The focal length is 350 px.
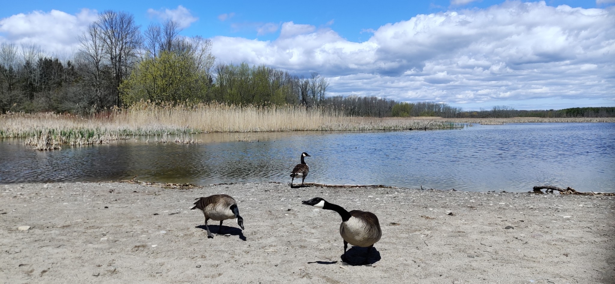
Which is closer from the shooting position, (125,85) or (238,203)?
(238,203)

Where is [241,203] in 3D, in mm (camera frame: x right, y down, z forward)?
(-1238, 1156, 6617)

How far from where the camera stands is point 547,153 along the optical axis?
641 inches

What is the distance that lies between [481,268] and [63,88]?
59.3 meters

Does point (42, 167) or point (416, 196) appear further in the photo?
point (42, 167)

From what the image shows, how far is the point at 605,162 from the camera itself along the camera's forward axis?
13375 mm

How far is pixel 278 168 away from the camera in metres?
11.7

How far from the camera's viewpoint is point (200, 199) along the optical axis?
5.02 m

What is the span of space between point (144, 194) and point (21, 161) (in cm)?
820

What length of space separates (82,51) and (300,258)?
45.3m

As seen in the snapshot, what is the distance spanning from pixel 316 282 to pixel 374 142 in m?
18.4

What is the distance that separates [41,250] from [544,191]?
31.4ft

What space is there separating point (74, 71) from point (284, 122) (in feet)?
169

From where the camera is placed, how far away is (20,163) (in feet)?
38.4

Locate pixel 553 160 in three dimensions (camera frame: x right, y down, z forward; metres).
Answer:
(9.67, 0.73, 13.83)

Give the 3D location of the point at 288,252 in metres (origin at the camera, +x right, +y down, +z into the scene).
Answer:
(-0.22, 1.29, 4.12)

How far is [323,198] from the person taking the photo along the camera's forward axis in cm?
709

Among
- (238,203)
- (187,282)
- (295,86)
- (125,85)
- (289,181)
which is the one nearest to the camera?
(187,282)

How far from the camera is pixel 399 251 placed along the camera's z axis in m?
4.18

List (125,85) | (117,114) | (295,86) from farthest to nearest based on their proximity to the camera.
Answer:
(295,86), (125,85), (117,114)

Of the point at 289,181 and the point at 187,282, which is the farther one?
the point at 289,181

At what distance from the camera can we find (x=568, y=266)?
363 centimetres

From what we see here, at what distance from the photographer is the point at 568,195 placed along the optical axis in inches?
294
